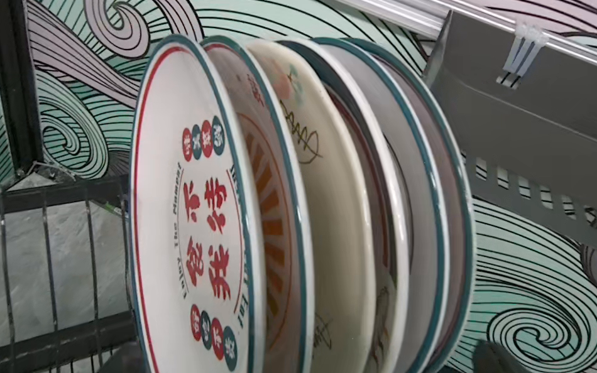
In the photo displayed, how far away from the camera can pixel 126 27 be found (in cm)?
47.2

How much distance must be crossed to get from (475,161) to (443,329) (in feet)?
0.307

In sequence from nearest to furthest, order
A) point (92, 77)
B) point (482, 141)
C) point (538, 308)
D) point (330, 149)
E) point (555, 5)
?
point (330, 149), point (482, 141), point (555, 5), point (538, 308), point (92, 77)

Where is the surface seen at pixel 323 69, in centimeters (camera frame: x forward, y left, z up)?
(20.0, -1.2, 5.4)

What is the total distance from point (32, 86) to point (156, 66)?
0.461 m

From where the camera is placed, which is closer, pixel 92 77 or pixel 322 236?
pixel 322 236

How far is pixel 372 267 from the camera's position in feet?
0.571

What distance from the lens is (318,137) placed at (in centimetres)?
18.4

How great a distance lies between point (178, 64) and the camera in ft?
0.668

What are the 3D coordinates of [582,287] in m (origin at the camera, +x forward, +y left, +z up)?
(0.451, -0.293, -0.094)

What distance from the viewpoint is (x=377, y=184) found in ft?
0.591

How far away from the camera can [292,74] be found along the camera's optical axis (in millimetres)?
192

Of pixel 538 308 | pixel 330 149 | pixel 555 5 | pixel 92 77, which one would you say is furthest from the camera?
pixel 92 77

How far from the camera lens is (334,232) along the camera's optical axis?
18.0 cm

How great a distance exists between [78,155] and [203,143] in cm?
50.0

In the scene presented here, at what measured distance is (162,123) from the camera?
0.242 meters

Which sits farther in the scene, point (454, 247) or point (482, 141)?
point (482, 141)

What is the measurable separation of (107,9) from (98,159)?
0.221 meters

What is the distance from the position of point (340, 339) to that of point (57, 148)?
1.944 ft

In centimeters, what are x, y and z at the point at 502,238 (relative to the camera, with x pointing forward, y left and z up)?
(45.3, -21.4, -4.7)

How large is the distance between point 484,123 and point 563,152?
1.63 inches

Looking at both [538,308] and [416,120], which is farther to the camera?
[538,308]

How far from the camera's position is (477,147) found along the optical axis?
241 millimetres
